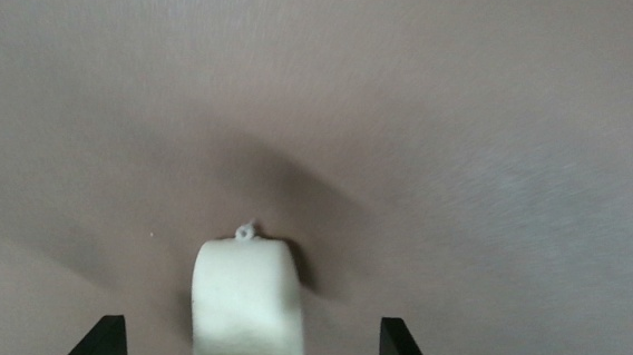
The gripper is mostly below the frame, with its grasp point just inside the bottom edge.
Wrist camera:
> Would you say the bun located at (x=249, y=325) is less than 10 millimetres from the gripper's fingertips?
no
